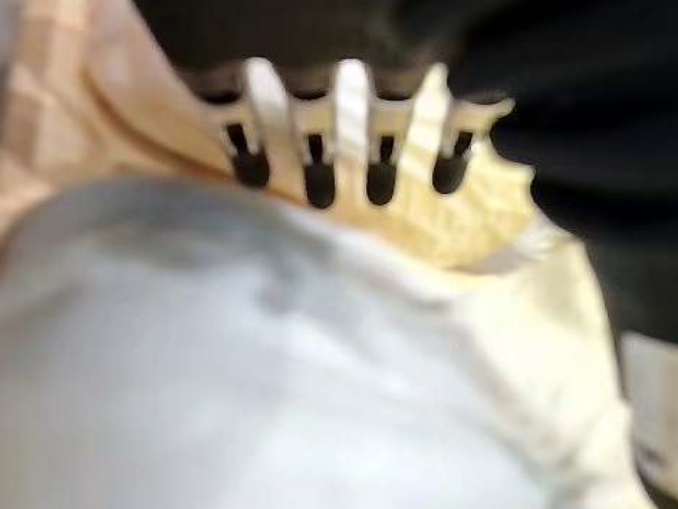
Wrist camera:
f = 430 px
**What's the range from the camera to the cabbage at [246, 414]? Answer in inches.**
~5.8 inches.

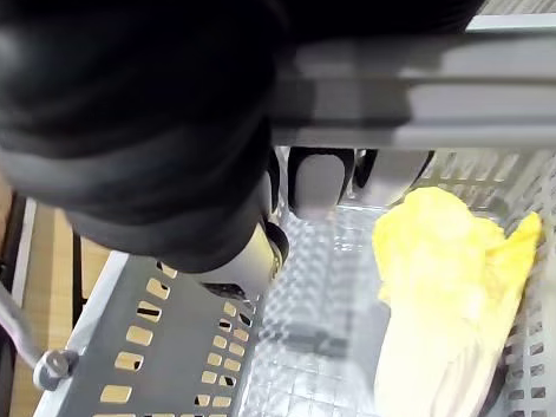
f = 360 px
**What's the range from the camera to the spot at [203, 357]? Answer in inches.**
~10.6 inches.

